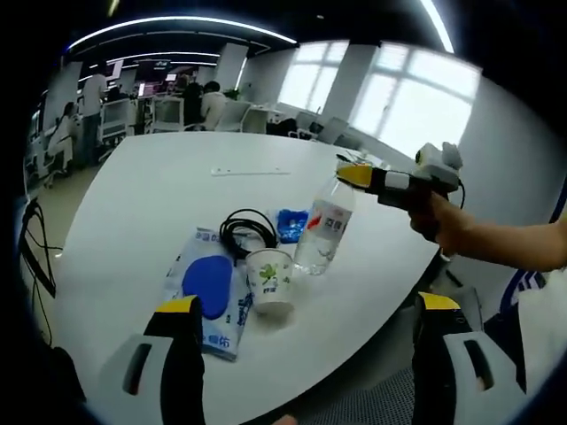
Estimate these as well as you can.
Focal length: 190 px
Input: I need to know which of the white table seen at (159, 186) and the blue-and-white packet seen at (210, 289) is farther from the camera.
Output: The white table.
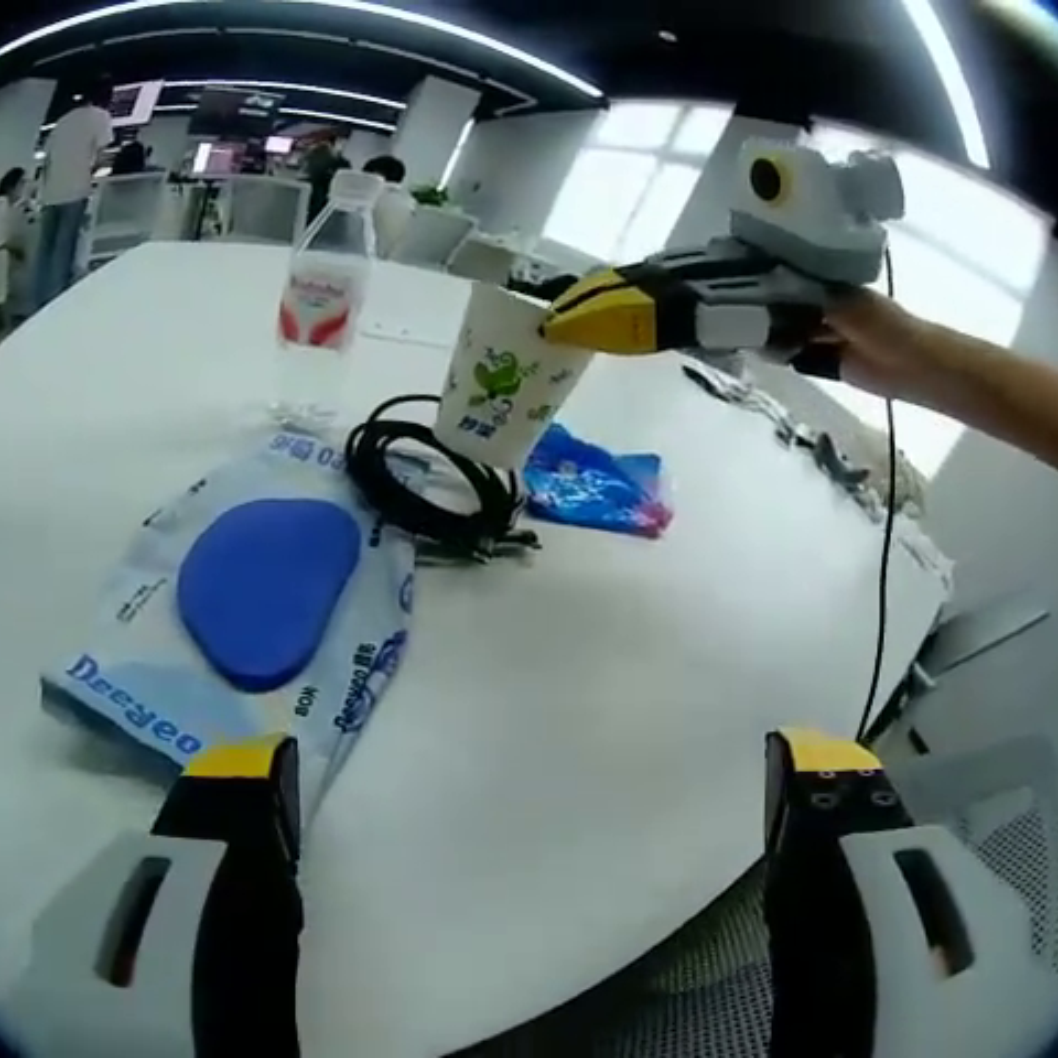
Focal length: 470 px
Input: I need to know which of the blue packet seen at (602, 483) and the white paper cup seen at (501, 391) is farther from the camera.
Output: The blue packet.
